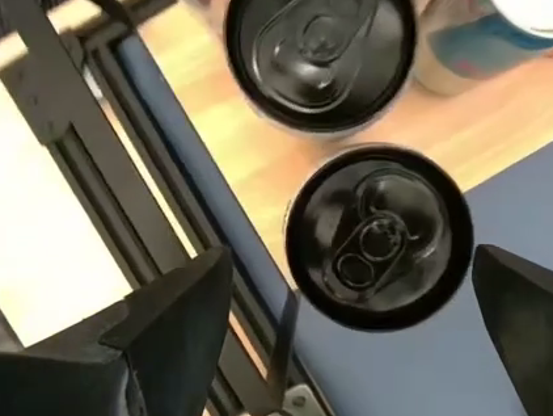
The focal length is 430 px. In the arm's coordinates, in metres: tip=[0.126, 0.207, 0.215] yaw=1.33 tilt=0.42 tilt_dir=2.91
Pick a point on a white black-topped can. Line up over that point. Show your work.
White black-topped can: pixel (379, 236)
Where the gripper would land: (330, 240)
Gap right in the picture ≈ 0.009 m
Gap up in the picture ≈ 0.007 m
Picture right, in the arm's axes = (cos(yaw), sin(yaw)) = (cos(1.33), sin(1.33)) = (0.238, 0.971)
Picture up, in the arm's axes = (-sin(yaw), cos(yaw)) = (-0.971, 0.238)
Move = gap right × picture right + gap up × picture up = 0.009 × (0.238, 0.971) + 0.007 × (-0.971, 0.238) = (-0.005, 0.010) m
Goal = tip + move = (0.126, 0.207) + (-0.005, 0.010) = (0.121, 0.217) m
Length of the move = √((-0.005)² + 0.010²) = 0.011 m
Already lined up (within 0.02 m)? 0.011 < 0.02, so yes
